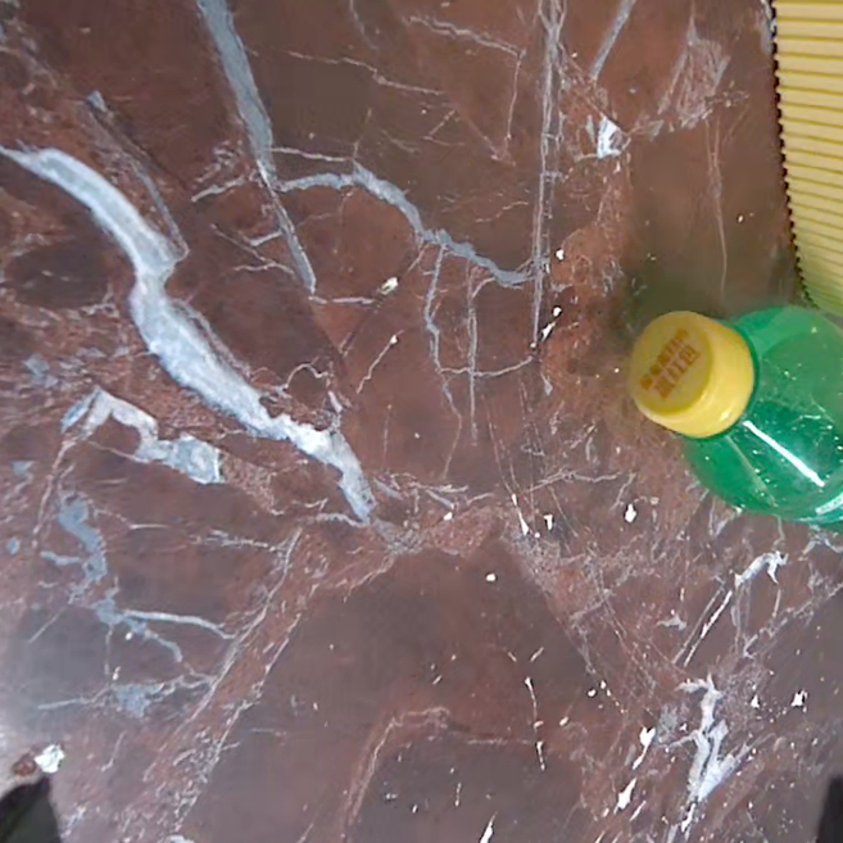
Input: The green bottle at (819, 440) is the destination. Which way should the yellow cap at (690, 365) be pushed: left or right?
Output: right
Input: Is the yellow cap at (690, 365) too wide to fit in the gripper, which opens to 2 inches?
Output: no
